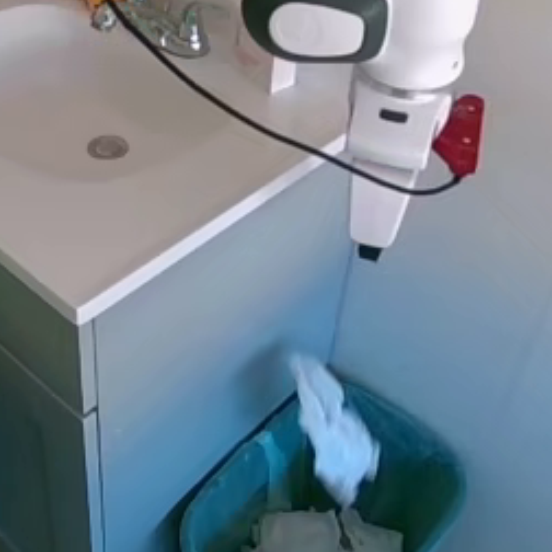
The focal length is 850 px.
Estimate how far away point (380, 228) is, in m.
0.675
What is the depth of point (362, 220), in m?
0.676
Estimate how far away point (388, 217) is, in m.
0.666
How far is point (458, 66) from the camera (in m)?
0.657
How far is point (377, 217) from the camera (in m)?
0.670
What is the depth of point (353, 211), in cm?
67.5
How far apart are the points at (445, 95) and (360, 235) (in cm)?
12.9
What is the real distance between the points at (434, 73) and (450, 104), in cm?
3.4
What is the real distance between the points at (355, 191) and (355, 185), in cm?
0.6
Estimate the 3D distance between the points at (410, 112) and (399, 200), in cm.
6.8
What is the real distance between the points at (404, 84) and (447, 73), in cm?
3.4
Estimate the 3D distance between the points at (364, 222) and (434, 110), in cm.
10.3
